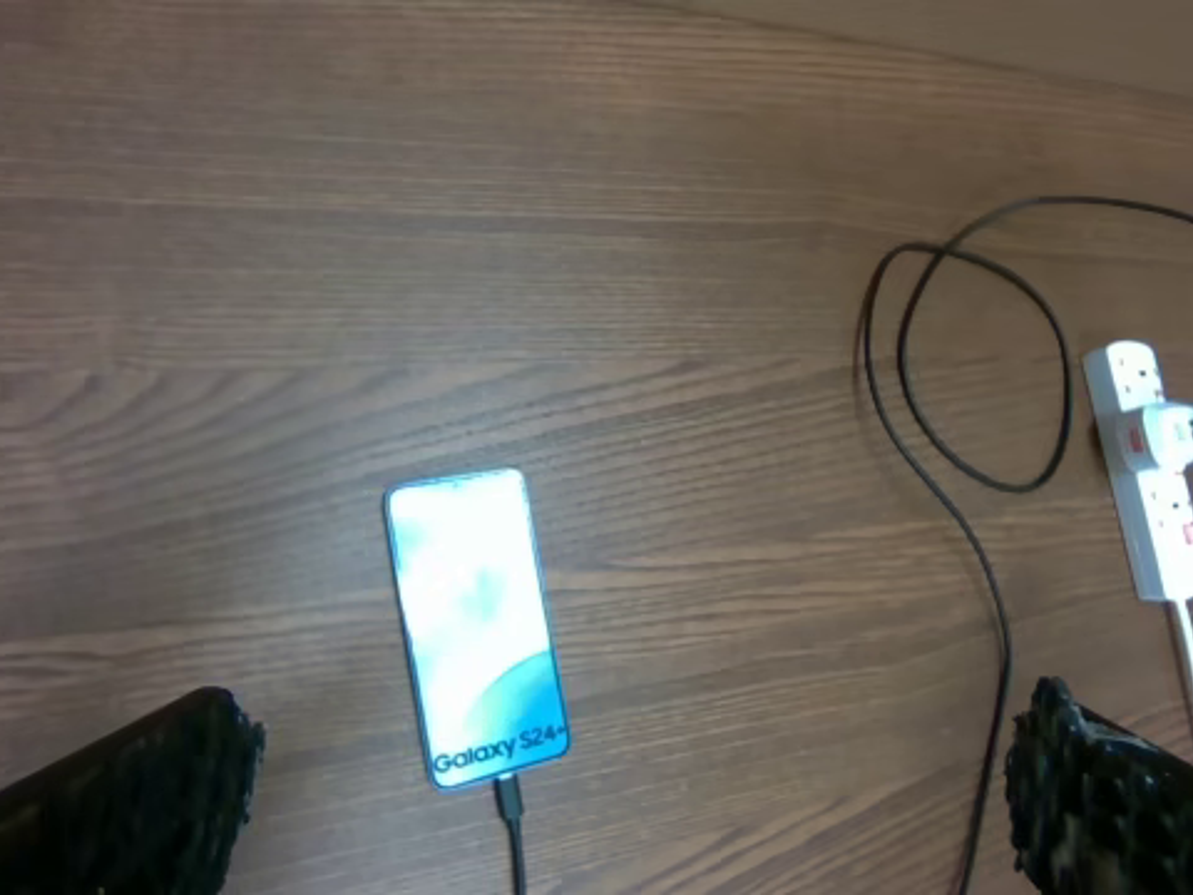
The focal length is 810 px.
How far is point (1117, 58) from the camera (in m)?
0.706
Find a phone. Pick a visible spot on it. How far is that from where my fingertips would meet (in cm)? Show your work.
Where the fingertips would meet: pixel (635, 735), depth ≈ 9.5 cm
Phone: pixel (468, 570), depth ≈ 43.1 cm
Ahead = object depth − fingertip depth = 43.1 − 9.5 = 33.6 cm
Right of the fingertips ≈ -9.2 cm
Down from the fingertips ≈ 3.1 cm
Straight-line distance = √(ahead² + right² + down²) = √(33.6² + (-9.2)² + 3.1²) = 35.0 cm
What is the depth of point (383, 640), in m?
0.416
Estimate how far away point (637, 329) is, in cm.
50.6
